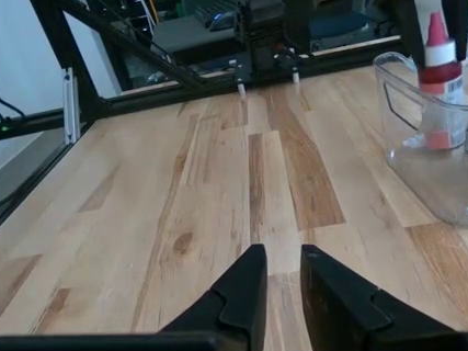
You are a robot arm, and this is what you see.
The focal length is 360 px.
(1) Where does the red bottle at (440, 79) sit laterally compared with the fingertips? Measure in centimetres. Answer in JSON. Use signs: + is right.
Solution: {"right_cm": 15.3}
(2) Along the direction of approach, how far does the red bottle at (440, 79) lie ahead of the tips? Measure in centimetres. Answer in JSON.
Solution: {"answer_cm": 22.3}
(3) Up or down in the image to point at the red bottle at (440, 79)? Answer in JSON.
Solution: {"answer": "up"}
